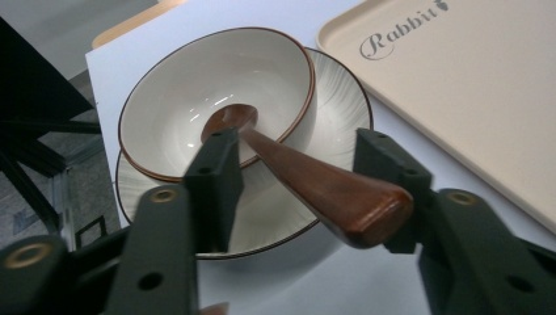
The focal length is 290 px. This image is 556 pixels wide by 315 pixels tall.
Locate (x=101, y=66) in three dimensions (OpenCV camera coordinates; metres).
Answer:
(-0.223, -0.116, 0.358)

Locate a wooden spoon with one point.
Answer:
(308, 175)

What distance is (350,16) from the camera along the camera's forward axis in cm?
28.0

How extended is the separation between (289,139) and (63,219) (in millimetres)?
1272

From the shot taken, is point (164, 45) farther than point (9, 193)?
No

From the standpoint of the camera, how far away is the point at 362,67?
24.5cm

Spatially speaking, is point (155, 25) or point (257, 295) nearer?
point (257, 295)

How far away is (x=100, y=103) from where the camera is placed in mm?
312

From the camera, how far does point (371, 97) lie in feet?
0.74

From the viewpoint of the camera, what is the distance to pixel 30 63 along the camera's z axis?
1.01 meters

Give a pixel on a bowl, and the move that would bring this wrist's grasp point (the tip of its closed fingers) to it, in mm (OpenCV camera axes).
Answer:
(198,99), offset (-68, -45, 97)

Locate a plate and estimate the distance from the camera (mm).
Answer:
(341, 110), 204 mm

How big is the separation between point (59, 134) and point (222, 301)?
163.9 cm

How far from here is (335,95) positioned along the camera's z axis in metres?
0.21

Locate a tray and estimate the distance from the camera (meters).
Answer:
(474,92), 0.205 meters

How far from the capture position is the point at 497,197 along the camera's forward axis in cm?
16.2

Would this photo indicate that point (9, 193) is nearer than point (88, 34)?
Yes

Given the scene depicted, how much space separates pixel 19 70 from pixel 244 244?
1.28 metres

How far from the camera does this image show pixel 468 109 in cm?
19.8

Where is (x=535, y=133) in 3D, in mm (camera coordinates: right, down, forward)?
(162, -15, 178)

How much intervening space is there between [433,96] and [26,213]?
150.6cm
